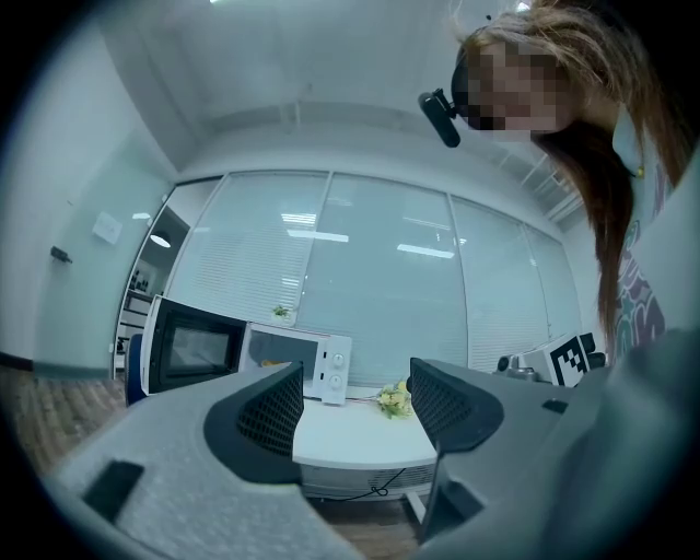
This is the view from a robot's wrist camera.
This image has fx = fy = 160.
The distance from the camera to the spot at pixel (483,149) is 153.0 cm.
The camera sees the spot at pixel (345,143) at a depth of 143.5 cm.
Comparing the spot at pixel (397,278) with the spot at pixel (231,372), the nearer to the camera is the spot at pixel (231,372).
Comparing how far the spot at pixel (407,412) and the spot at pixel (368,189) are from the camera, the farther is the spot at pixel (368,189).
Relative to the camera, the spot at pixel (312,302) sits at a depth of 90.7 cm.
